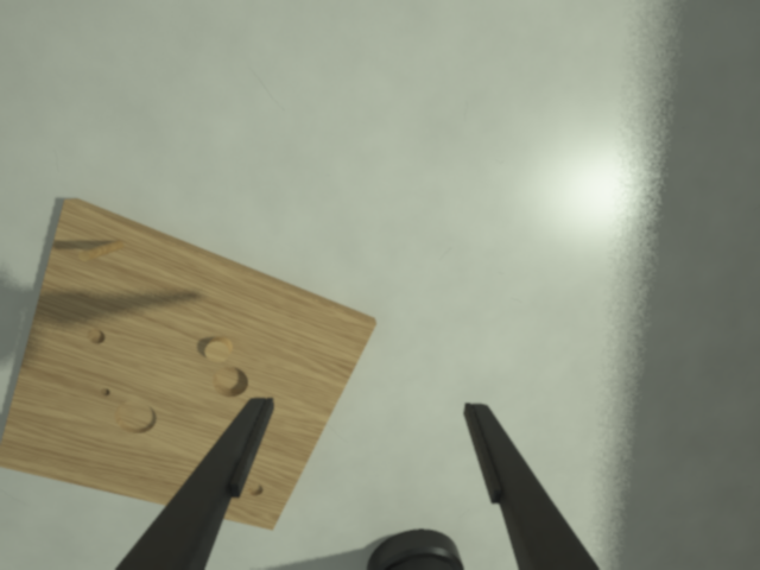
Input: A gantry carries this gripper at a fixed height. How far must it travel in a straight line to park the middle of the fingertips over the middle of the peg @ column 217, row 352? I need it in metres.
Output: 0.10m
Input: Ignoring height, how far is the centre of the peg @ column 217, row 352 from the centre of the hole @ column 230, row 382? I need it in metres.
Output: 0.03m
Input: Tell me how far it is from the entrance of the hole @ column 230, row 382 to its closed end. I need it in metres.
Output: 0.01m
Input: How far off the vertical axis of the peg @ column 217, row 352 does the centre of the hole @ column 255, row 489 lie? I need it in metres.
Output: 0.12m
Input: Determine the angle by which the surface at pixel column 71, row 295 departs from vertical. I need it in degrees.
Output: 90°
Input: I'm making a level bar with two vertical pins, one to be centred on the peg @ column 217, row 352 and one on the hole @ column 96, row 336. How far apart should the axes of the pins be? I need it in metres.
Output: 0.08m
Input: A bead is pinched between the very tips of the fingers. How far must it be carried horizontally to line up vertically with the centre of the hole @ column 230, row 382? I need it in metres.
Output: 0.11m
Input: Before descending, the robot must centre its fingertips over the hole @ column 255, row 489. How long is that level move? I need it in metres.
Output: 0.18m
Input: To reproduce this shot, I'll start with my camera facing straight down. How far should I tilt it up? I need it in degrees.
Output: 18°
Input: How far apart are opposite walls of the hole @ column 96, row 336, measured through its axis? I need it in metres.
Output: 0.01m
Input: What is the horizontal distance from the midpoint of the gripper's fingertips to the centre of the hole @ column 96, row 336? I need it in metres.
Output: 0.17m
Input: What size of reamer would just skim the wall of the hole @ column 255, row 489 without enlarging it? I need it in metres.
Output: 0.01m
